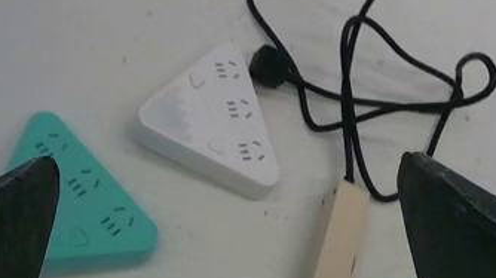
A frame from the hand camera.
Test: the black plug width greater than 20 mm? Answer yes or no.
Yes.

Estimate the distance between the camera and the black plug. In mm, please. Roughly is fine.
557

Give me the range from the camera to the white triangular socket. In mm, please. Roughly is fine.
508

